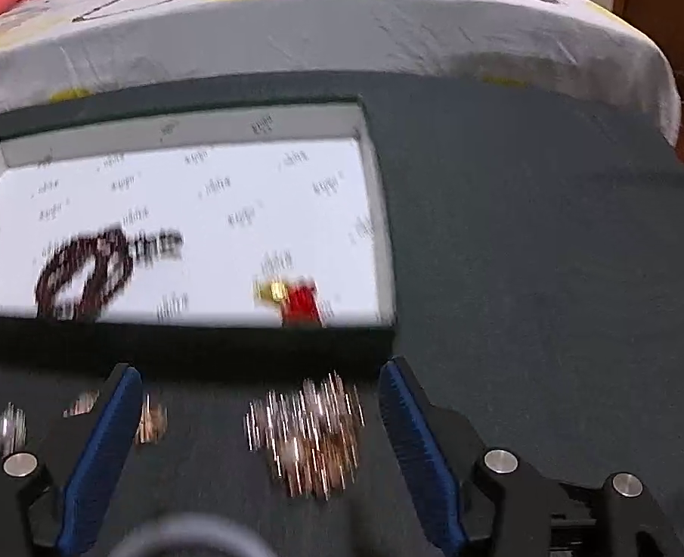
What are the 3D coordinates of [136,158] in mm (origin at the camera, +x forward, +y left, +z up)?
(332, 160, 95)

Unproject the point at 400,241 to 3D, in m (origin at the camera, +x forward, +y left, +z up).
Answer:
(0.262, -0.034, 0.021)

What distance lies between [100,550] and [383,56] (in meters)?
0.528

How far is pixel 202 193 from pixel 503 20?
1.364ft

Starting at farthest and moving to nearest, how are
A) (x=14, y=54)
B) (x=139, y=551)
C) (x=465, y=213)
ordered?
1. (x=14, y=54)
2. (x=465, y=213)
3. (x=139, y=551)

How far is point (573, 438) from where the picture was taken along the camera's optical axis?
0.564ft

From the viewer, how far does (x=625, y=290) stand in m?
0.230

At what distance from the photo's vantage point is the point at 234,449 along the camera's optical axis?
172mm

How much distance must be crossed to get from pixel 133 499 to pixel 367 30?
1.671 ft

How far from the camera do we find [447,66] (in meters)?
0.496

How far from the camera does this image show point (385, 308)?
0.204 meters

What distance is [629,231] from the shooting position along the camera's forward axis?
0.266 meters

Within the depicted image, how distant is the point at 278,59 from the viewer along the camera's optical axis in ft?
1.647

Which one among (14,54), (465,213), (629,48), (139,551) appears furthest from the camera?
(14,54)

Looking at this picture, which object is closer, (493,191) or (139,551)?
(139,551)

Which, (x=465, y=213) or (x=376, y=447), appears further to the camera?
(x=465, y=213)

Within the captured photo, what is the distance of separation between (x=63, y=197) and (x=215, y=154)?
122mm

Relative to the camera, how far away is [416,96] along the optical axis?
1.387ft

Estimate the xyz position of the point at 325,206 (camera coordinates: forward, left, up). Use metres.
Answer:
(0.281, 0.010, 0.044)

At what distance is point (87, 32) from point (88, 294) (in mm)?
479

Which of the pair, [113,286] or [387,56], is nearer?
[113,286]

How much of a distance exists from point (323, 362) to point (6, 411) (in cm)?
15.6

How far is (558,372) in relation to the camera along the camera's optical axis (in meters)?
0.196
